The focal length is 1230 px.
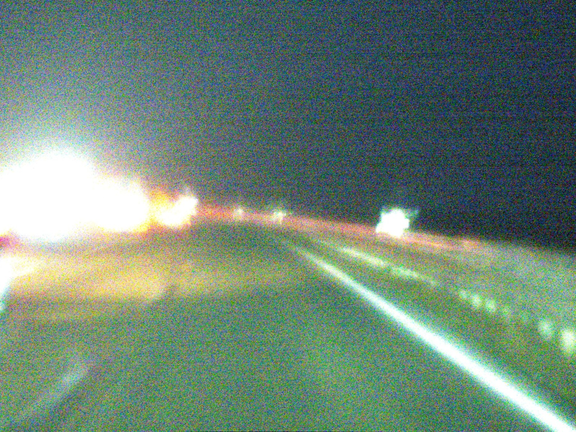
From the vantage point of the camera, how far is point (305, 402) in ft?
31.9

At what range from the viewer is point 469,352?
43.0 ft

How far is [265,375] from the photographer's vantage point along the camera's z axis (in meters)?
11.1

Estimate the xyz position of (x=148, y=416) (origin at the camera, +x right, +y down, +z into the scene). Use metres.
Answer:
(-1.02, 1.46, 9.00)

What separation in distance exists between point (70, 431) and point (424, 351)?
5.89 metres

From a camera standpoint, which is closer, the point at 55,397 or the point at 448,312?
the point at 55,397

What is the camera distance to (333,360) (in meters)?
12.6

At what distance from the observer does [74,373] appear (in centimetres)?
1114

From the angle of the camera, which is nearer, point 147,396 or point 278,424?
point 278,424

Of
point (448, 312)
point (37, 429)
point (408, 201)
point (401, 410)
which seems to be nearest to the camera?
point (37, 429)

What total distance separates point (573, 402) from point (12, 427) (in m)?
4.46

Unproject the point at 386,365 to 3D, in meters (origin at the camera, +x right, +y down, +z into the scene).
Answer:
(0.95, 1.43, 11.95)

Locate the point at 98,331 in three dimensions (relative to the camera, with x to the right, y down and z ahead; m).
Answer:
(-2.35, 1.41, 15.23)

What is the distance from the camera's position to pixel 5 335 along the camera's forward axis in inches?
557

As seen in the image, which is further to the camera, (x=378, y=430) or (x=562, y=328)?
(x=562, y=328)

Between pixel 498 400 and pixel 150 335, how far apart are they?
6.01m

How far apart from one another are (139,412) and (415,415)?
2046mm

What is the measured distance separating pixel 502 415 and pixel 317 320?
23.9 ft

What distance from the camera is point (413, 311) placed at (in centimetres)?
1791

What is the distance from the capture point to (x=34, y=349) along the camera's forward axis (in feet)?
42.8

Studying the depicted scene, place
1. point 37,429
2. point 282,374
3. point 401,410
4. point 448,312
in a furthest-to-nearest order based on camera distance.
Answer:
point 448,312 > point 282,374 > point 401,410 > point 37,429

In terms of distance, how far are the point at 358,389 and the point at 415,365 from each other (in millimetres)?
1801

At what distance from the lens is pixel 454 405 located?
382 inches
